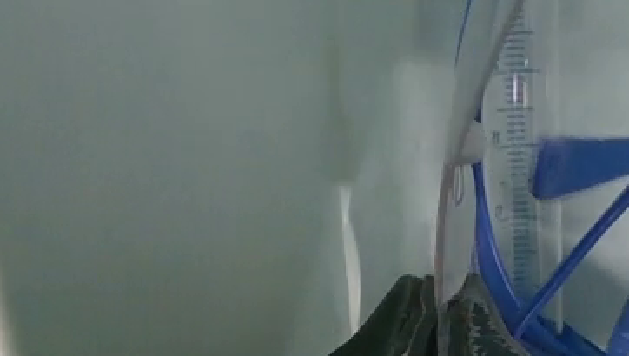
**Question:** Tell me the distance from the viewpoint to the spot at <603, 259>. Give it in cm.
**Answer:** About 20.5 centimetres

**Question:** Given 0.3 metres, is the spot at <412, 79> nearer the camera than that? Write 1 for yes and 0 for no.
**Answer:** 1

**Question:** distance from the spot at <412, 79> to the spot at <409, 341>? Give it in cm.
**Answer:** About 10.6 centimetres

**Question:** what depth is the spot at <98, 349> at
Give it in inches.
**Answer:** About 3.7 inches

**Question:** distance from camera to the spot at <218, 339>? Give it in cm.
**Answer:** About 12.1 centimetres

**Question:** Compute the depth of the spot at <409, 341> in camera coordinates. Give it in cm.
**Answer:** About 10.3 centimetres

